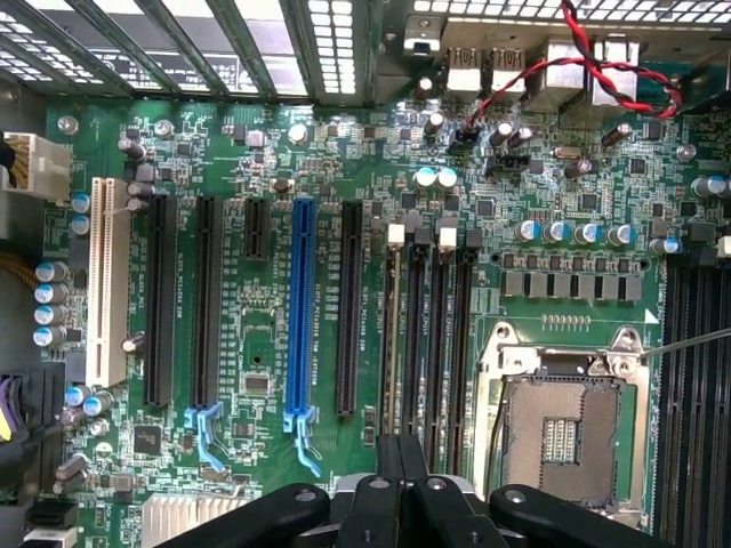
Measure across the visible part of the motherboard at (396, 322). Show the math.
Actual size ~ 27.0 cm
Edges: (46, 324), (660, 322)
Size in pixels = sqrt((660 - 46)**2 + (324 - 322)**2) = 614 px
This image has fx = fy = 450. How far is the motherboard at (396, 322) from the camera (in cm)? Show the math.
Depth = focal length * actual size / size in pixels = 450 * 27.0 / 614 = 19.8 cm
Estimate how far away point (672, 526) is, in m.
0.20
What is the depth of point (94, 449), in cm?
19.8
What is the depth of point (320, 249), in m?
0.20
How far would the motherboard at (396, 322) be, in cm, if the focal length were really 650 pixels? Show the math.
Depth = focal length * actual size / size in pixels = 650 * 27.0 / 614 = 28.6 cm
